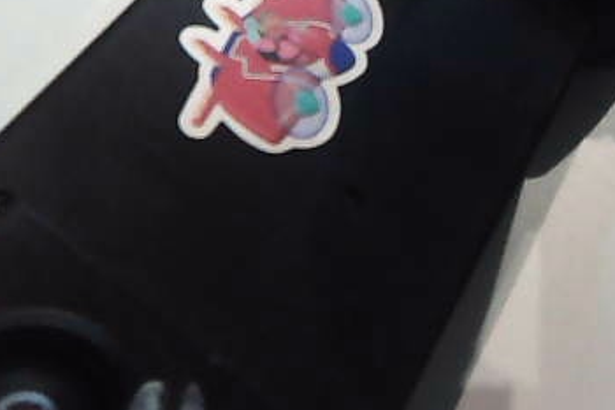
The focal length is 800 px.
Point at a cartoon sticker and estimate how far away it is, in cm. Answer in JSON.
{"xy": [289, 43], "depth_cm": 15.3}
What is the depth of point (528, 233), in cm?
19.0
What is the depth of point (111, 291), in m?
0.12
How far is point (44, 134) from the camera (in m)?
0.13
